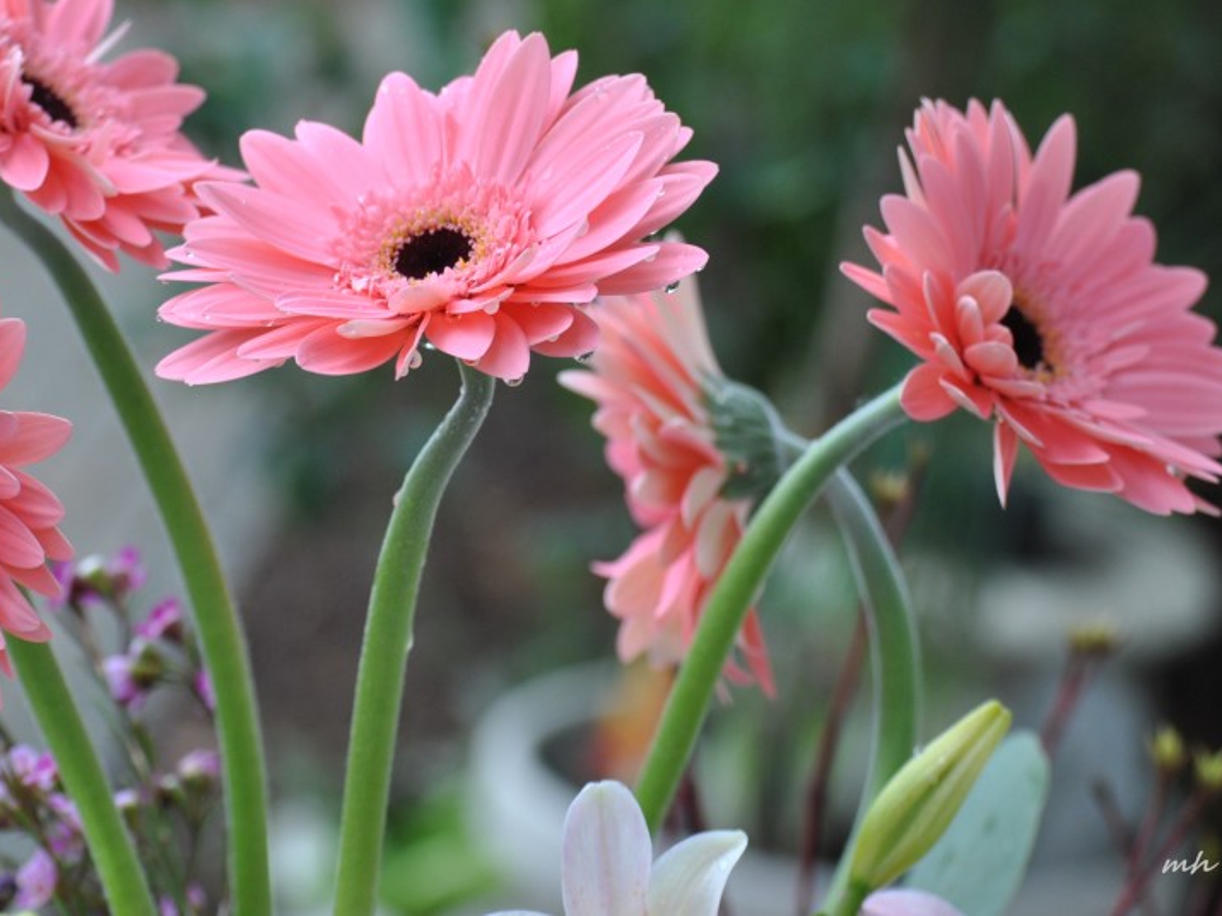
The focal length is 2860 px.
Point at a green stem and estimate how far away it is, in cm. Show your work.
Location: (746, 593)
Edge pixels: (634, 795), (898, 387)
Size in pixels = sqrt((898 - 634)**2 + (795 - 387)**2) = 486 px
Real size ~ 8.9 cm
Depth = focal length * real size / size in pixels = 2860 * 8.9 / 486 = 52.4 cm
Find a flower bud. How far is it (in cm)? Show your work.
Location: (925, 797)
Edge pixels: (855, 884), (1000, 704)
Size in pixels = sqrt((1000 - 855)**2 + (884 - 704)**2) = 231 px
Real size ~ 4.1 cm
Depth = focal length * real size / size in pixels = 2860 * 4.1 / 231 = 50.8 cm
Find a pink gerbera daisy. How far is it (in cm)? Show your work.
Location: (436, 228)
Edge pixels: (163, 306), (710, 164)
Size in pixels = sqrt((710 - 163)**2 + (306 - 164)**2) = 565 px
Real size ~ 9.7 cm
Depth = focal length * real size / size in pixels = 2860 * 9.7 / 565 = 49.1 cm
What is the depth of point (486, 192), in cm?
50.2
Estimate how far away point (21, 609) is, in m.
0.477
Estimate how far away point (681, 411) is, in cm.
55.2
